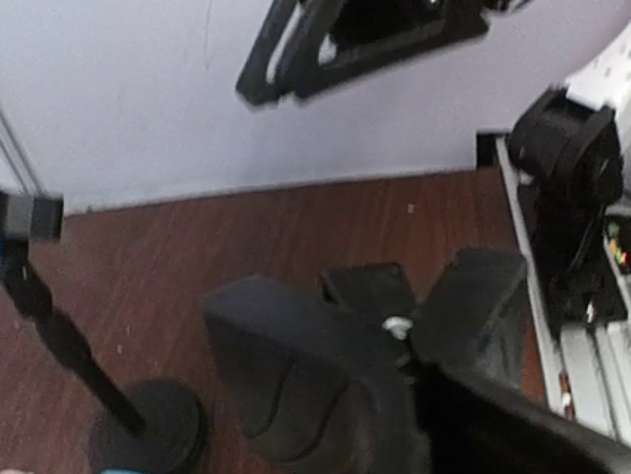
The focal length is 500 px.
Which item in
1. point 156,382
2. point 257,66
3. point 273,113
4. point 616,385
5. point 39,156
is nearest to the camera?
point 257,66

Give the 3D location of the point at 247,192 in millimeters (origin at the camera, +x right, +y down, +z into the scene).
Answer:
(-86, -56, 625)

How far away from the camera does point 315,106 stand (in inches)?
24.27

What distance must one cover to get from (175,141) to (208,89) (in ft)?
0.328

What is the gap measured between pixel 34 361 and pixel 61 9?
442mm

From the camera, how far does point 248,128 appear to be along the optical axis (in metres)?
0.651

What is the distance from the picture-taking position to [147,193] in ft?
2.464

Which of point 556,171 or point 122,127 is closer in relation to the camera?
point 556,171

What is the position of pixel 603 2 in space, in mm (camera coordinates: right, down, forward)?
(318, -274, 460)

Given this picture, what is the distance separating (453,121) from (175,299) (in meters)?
0.389

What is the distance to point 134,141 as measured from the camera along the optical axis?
2.270ft

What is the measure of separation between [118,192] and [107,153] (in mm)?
70

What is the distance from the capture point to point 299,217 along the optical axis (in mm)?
560

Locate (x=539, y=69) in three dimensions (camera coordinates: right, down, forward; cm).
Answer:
(26.2, -20.3, 53.0)

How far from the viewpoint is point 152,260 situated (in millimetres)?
565

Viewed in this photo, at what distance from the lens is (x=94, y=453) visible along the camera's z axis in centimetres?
35.5

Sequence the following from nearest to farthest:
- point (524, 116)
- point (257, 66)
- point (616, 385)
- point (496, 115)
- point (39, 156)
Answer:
point (257, 66), point (616, 385), point (524, 116), point (496, 115), point (39, 156)

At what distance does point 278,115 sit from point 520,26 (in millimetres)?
318

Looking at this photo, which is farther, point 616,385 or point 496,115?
point 496,115

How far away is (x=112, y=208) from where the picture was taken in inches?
26.97

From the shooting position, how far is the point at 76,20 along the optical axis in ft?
1.902

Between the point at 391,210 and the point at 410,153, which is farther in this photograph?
the point at 410,153

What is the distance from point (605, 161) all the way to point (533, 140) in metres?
0.057
